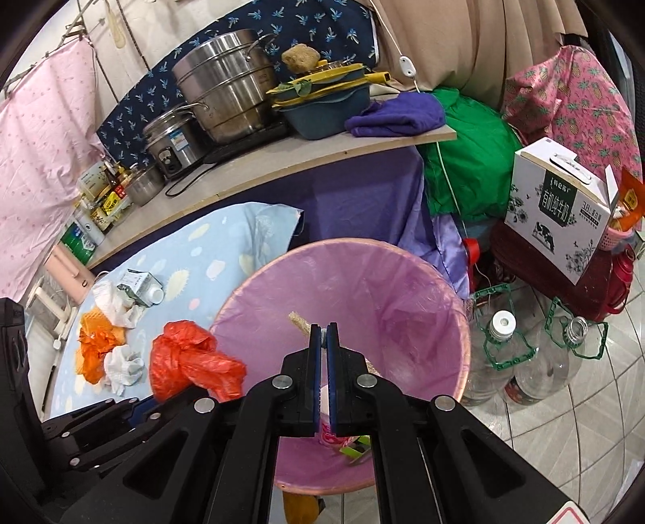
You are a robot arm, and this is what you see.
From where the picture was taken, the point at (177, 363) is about 129 millimetres away.
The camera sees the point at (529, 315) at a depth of 771 millimetres.
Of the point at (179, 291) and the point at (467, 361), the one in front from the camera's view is the point at (467, 361).
